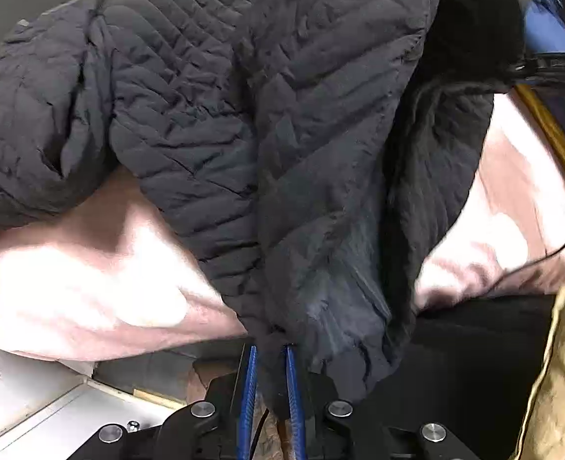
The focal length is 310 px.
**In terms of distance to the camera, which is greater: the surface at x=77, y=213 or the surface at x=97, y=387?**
The surface at x=97, y=387 is the more distant one.

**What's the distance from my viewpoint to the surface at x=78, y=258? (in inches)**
8.5 in or so.

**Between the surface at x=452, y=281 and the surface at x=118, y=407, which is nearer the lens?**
The surface at x=452, y=281, by the look of it.

